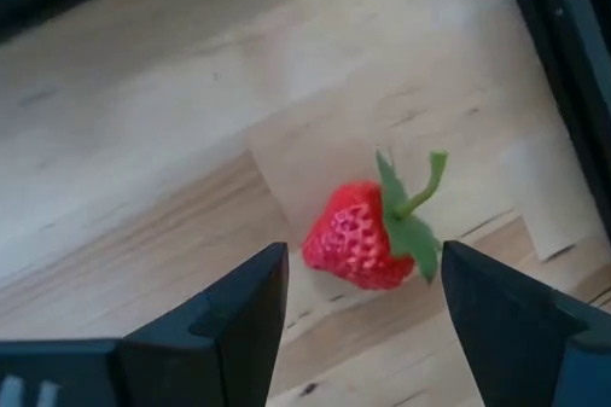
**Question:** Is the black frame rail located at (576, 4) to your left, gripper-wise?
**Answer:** no

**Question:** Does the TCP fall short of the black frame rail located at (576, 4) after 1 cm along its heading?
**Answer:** yes

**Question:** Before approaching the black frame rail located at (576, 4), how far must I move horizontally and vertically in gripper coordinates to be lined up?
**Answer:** 6.2 cm to the right / 6.7 cm up

